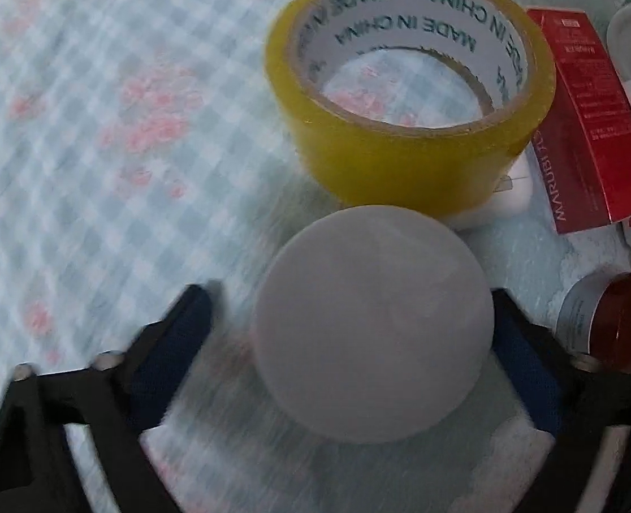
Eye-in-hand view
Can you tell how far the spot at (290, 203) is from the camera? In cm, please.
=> Roughly 13.5 cm
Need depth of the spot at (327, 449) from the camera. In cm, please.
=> Roughly 12.6 cm
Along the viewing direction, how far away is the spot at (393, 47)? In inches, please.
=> Roughly 5.4 in
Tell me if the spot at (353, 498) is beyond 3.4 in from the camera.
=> Yes
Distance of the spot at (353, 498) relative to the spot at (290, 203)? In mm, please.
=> Roughly 129 mm
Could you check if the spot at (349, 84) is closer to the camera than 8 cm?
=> No
